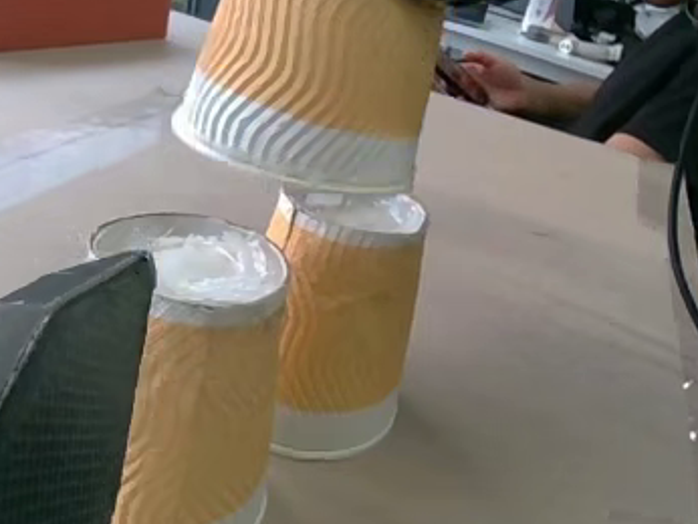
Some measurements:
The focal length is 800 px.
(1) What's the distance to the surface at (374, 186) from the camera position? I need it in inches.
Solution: 9.9in
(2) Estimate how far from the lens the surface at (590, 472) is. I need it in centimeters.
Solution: 30.9cm
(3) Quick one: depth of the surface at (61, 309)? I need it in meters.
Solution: 0.074m
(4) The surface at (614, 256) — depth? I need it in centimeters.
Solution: 51.6cm
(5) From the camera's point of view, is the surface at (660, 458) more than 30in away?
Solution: no
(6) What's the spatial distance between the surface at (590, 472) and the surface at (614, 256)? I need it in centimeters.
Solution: 23.8cm
